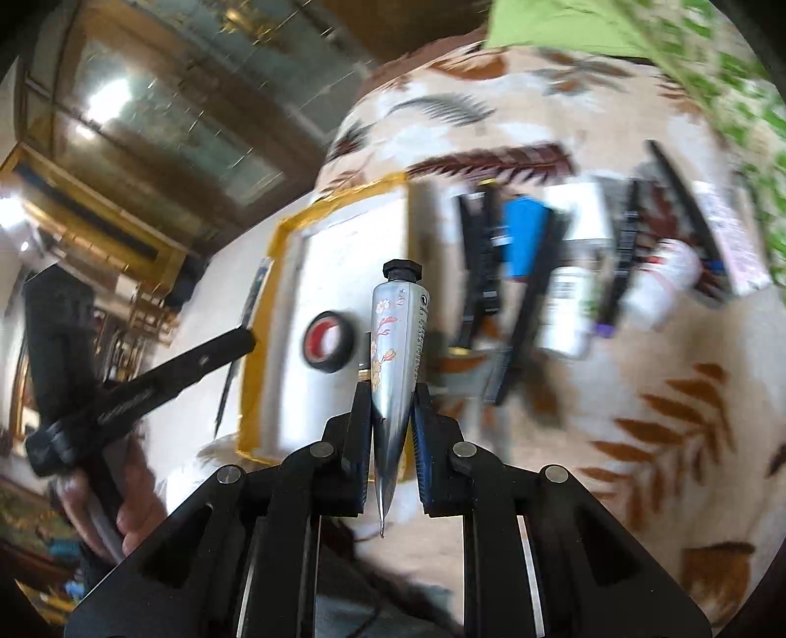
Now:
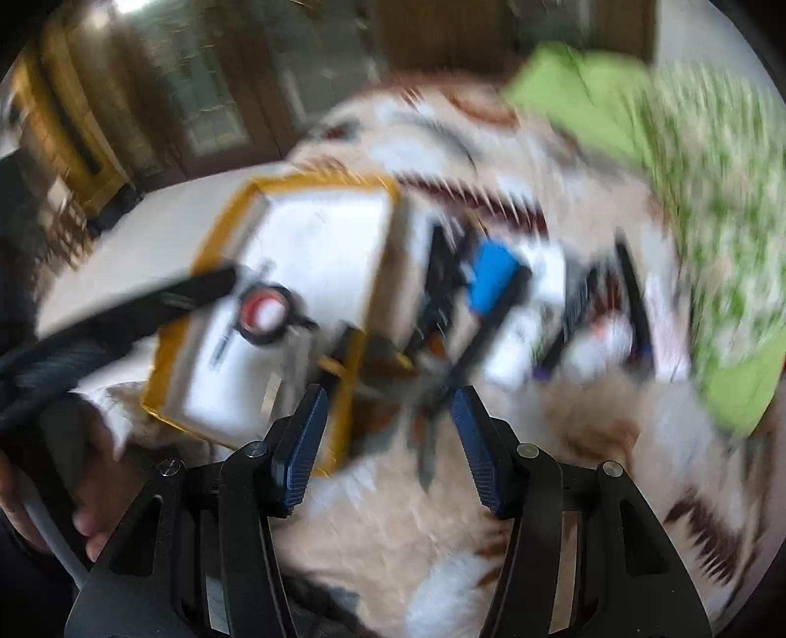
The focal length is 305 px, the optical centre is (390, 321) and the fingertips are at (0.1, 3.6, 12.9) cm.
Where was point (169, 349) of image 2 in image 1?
[252, 396]
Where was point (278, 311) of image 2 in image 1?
[337, 335]
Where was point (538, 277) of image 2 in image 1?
[576, 218]
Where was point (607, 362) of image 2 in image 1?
[676, 295]
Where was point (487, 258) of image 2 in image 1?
[516, 216]
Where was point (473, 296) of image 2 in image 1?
[513, 262]
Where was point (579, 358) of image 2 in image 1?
[643, 299]
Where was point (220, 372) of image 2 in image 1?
[303, 405]
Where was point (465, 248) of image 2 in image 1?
[492, 214]
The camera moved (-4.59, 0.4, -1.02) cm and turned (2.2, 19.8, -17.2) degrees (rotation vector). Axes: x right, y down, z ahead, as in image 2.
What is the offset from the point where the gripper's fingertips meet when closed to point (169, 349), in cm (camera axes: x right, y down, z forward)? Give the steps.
Same point in image 1: (252, 396)
Lens distortion: too large to triangulate
Depth by eye ~ 23.0 cm
Right of the camera ~ -20.7 cm
Down from the camera ~ 2.6 cm
Offset = (right, down, depth) - fingertips = (-20.7, 2.6, 23.0) - (0.1, 3.6, 12.9) = (-20.8, -1.0, 10.1) cm
Between the fingers? no
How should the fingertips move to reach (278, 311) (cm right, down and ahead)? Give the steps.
Same point in image 1: (337, 335)
Lens distortion: too large to triangulate
Depth by eye ~ 26.6 cm
Right of the camera ~ -10.2 cm
Down from the camera ~ -0.9 cm
Offset = (right, down, depth) - fingertips = (-10.2, -0.9, 26.6) - (0.1, 3.6, 12.9) = (-10.3, -4.5, 13.7) cm
Between the fingers? no
